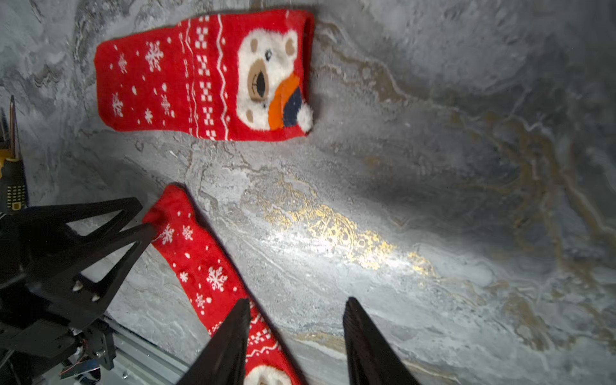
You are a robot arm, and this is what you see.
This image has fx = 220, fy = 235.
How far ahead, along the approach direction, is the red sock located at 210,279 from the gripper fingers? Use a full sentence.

The remaining forward travel before the fingers are even with the red sock located at 210,279 is 8.5 centimetres.

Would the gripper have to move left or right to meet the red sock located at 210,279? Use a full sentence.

With respect to the fingers, the red sock located at 210,279 is located on the left.

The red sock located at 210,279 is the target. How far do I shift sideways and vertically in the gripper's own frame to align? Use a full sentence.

The in-plane displacement from the gripper axis to the red sock located at 210,279 amounts to 8.7 centimetres left and 7.6 centimetres down.

